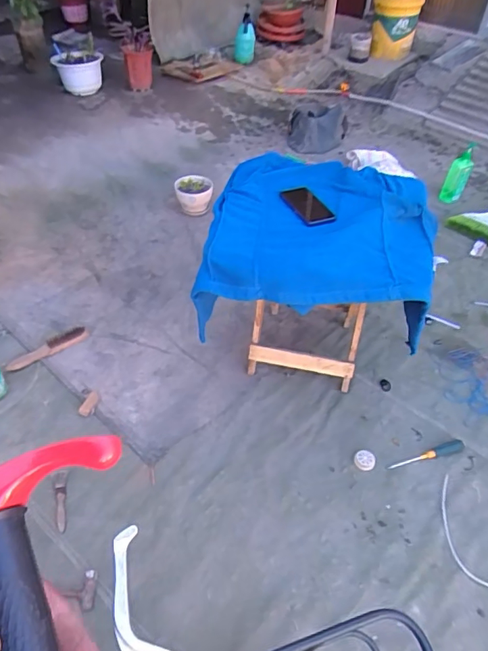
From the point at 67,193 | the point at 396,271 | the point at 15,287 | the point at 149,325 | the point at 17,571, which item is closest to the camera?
the point at 17,571

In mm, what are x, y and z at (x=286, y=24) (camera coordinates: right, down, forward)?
(201, -1430, 2277)

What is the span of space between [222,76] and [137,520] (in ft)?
6.654

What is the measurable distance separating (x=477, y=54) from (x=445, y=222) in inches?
33.20

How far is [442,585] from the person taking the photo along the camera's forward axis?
1.014 m

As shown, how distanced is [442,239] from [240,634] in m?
1.451

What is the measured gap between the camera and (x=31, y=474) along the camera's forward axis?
0.800ft

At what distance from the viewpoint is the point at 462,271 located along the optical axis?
1.656 metres

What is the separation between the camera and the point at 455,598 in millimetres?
999

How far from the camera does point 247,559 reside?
104.4 cm

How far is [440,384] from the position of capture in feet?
4.429

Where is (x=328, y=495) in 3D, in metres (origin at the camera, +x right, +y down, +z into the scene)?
(0.203, 0.407, 1.147)

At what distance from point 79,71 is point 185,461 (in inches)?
75.90

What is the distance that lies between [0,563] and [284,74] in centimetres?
254.8

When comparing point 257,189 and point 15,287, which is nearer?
point 257,189

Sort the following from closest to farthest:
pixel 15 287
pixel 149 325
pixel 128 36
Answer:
pixel 149 325, pixel 15 287, pixel 128 36

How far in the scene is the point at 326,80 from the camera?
230.5 centimetres

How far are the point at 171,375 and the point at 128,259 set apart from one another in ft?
1.785

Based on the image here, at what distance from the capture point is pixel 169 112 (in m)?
2.298

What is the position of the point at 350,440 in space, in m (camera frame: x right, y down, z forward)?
(0.278, 0.300, 1.255)

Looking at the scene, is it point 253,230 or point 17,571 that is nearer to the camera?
point 17,571

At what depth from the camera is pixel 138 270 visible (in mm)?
1732

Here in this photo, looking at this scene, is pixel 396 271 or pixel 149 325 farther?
pixel 149 325
